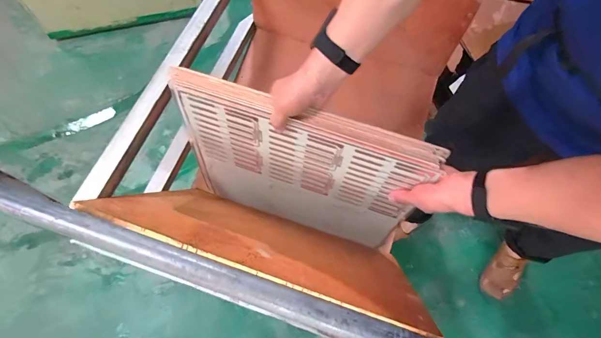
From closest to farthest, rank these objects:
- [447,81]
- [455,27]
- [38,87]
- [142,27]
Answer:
[455,27] < [447,81] < [38,87] < [142,27]

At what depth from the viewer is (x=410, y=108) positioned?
0.994 m

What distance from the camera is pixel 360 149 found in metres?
0.538

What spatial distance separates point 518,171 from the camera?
429 mm

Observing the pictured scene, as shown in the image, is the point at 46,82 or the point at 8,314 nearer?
the point at 8,314

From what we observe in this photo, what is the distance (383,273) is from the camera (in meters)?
0.630

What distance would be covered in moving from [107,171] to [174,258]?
404mm

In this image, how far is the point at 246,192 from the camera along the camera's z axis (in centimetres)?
83.4

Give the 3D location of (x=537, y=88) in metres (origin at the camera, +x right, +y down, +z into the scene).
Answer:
(0.340, -0.115, 0.452)

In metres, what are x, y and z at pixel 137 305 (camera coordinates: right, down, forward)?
(-0.535, 0.447, 1.031)

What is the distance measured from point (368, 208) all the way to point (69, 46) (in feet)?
5.401

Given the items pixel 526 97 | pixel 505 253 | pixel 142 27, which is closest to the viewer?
pixel 526 97

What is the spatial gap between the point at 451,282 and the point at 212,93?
3.406 feet

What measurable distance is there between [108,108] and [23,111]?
0.325m

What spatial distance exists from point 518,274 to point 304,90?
1.061 metres

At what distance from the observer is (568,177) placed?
37.3cm

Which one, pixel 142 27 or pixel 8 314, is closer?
pixel 8 314

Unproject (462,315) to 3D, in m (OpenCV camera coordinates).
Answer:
(0.611, 0.554, 1.188)

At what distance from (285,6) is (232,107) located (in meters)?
0.539

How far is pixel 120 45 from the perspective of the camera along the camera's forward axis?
153.6 cm

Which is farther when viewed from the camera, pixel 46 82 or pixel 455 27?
pixel 46 82

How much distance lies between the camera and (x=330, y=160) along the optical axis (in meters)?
0.593

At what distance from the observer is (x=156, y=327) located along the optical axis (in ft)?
3.350
